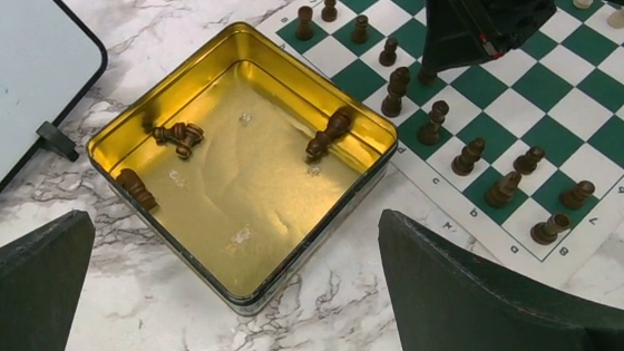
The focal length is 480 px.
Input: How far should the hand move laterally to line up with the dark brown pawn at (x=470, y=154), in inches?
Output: It's 6.6in right.
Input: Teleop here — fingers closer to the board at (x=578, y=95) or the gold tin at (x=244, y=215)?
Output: The closer one is the gold tin.
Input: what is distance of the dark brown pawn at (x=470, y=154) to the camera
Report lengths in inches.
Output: Somewhere near 14.2in.
